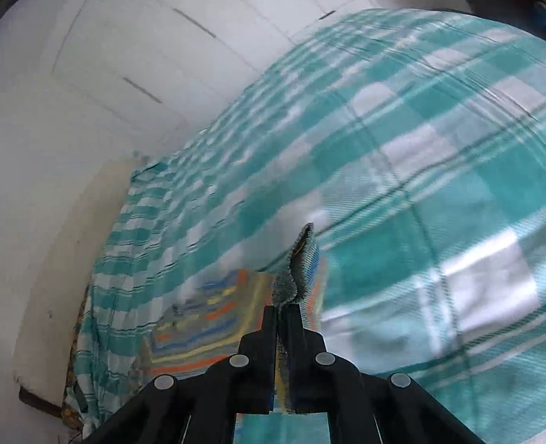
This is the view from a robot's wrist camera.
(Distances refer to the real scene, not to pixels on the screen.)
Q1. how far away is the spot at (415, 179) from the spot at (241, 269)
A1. 29 cm.

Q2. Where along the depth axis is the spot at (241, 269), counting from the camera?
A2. 38 cm.

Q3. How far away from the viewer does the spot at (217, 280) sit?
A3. 43 cm.

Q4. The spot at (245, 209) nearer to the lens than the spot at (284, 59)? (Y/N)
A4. Y.

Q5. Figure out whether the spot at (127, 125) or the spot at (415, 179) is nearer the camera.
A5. The spot at (415, 179).

